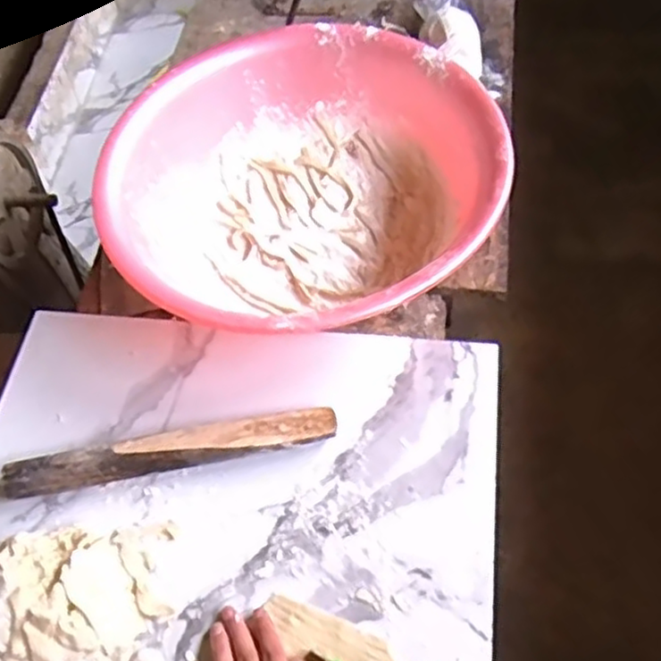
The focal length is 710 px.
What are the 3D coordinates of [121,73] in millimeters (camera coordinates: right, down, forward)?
(-672, -823, 2269)

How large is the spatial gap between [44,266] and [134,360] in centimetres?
60.6

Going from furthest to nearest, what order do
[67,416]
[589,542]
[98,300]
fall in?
[589,542], [98,300], [67,416]

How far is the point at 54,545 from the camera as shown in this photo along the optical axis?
592mm

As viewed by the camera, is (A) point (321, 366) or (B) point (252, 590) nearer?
(B) point (252, 590)

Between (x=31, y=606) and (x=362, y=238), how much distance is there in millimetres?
478

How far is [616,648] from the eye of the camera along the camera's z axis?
53.68 inches

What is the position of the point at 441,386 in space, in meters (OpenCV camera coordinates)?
(0.107, 0.054, 0.683)

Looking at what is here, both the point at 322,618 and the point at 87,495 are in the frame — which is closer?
the point at 322,618

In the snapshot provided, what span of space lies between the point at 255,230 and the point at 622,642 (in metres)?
1.116

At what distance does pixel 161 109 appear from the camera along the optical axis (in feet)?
2.576

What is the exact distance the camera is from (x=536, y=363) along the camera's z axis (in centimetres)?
158.4

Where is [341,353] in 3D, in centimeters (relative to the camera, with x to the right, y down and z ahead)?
(1.1, 2.3, 70.8)

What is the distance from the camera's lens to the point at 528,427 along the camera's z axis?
5.031 feet

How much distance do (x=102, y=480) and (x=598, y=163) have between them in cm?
174.9

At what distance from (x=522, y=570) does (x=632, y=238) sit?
37.44 inches

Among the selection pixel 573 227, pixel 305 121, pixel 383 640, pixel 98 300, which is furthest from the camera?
pixel 573 227

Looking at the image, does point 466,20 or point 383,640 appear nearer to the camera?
point 383,640

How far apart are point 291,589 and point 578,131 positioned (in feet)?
5.807

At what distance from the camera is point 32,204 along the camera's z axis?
1074 mm

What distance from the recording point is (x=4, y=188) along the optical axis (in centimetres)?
103.2

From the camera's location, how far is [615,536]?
1397 millimetres

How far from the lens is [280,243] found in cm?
78.5
